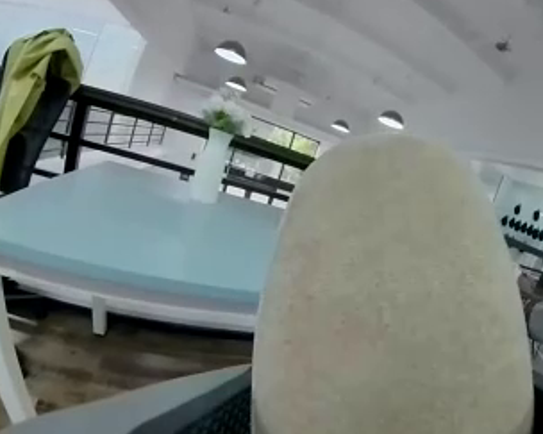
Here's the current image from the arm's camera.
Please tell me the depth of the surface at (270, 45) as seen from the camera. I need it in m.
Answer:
5.401 m.
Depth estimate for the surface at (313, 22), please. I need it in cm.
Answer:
433.8 cm.
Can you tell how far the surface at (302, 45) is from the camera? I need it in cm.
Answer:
517.0 cm.
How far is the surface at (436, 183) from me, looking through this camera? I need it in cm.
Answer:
8.5 cm.
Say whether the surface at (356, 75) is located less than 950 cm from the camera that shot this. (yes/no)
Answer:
Yes.
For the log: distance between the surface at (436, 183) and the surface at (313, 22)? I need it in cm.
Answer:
550.1 cm.
